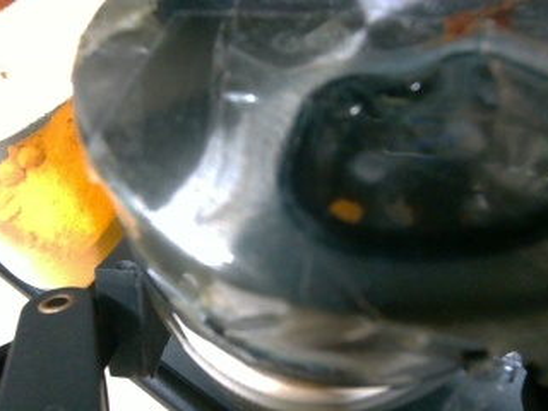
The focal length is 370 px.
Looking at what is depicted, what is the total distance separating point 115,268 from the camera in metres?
0.071

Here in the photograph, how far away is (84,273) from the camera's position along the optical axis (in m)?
0.090

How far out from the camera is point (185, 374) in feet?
0.315

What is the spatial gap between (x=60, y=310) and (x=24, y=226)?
0.164ft

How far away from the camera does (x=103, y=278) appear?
71 mm

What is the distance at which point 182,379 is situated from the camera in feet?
0.318

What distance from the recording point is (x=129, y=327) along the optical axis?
72 mm

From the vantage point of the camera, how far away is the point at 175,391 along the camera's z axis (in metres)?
0.101

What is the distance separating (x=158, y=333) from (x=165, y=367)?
25mm

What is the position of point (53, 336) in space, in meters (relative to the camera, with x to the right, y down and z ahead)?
(-0.035, 0.021, 0.058)

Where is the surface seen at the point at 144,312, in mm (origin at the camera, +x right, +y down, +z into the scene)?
(-25, 21, 72)

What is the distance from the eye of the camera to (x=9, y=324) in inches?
5.22

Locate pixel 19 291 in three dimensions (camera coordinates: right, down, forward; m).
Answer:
(-0.095, 0.032, 0.136)

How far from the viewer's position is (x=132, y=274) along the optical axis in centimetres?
7.1
